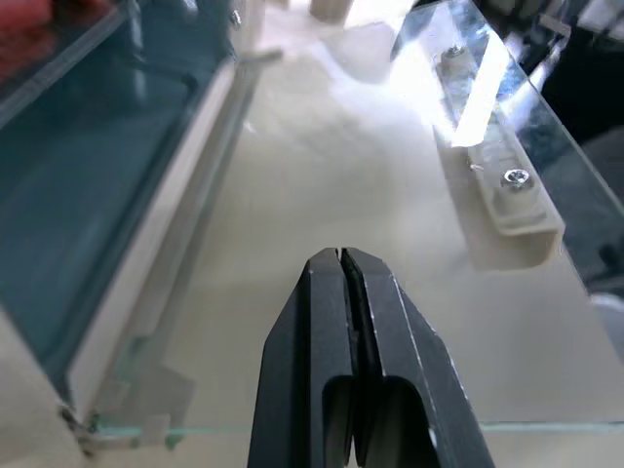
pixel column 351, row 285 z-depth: 7.6 cm
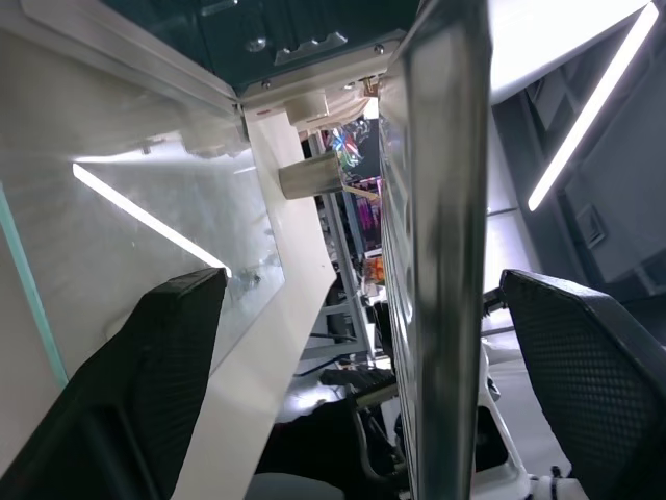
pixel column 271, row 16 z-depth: 32.1 cm
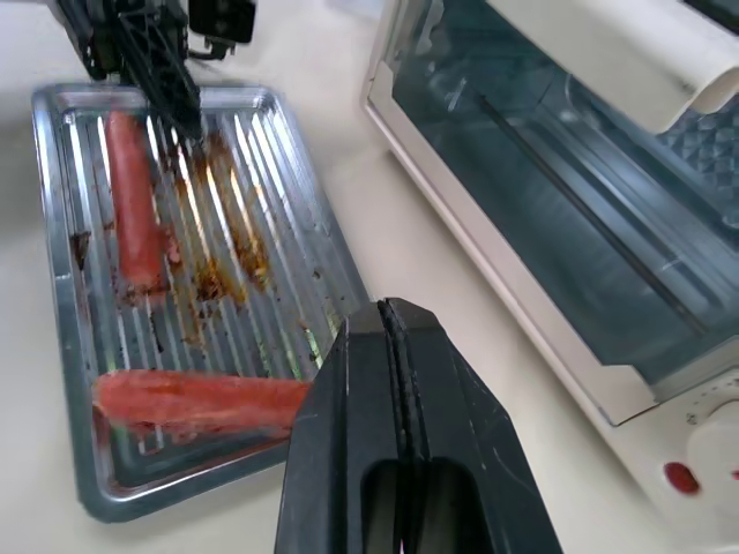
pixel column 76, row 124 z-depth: 27.1 cm
